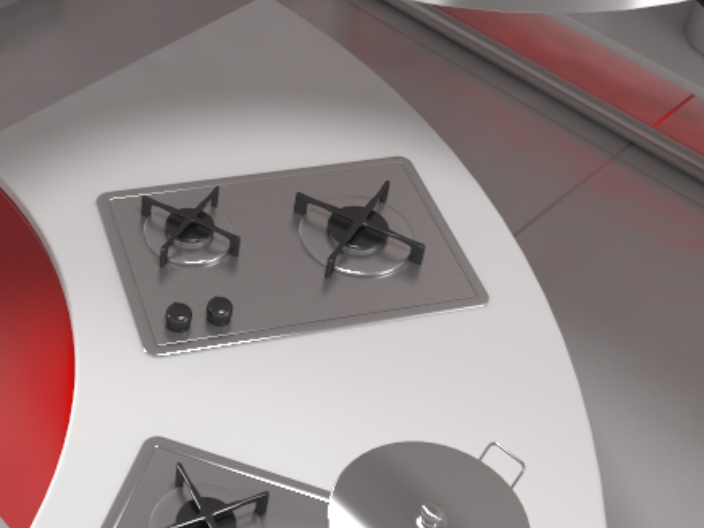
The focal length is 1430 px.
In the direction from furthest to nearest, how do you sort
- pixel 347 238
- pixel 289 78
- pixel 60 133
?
pixel 289 78 → pixel 60 133 → pixel 347 238

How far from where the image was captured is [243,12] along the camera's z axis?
2259 mm

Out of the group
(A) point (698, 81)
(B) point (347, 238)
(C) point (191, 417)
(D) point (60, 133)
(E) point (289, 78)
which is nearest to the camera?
(C) point (191, 417)

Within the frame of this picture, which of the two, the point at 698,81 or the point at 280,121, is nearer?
the point at 280,121

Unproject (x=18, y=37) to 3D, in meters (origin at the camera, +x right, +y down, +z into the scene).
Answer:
(-0.85, -0.58, 3.59)

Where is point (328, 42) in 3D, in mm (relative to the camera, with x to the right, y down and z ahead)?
(-37, -347, 2229)

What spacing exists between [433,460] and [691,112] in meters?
2.57

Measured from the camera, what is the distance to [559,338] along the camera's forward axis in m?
1.83

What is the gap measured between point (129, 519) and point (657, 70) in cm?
198

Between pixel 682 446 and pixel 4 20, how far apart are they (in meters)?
1.98

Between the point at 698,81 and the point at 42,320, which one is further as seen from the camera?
the point at 698,81

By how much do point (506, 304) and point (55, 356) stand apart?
60 centimetres

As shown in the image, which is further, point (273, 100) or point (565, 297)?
point (565, 297)

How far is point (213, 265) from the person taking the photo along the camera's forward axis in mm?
1826

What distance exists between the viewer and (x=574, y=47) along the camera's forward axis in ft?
12.8

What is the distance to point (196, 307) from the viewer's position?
69.6 inches

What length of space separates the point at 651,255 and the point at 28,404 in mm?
1684

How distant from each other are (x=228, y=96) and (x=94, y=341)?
529 mm

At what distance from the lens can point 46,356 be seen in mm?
1974

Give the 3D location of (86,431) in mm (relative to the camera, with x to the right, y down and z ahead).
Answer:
(-299, 189, 1612)

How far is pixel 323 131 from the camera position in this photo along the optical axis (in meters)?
2.06

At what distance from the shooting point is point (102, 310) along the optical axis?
175 centimetres

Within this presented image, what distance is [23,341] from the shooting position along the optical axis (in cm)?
205
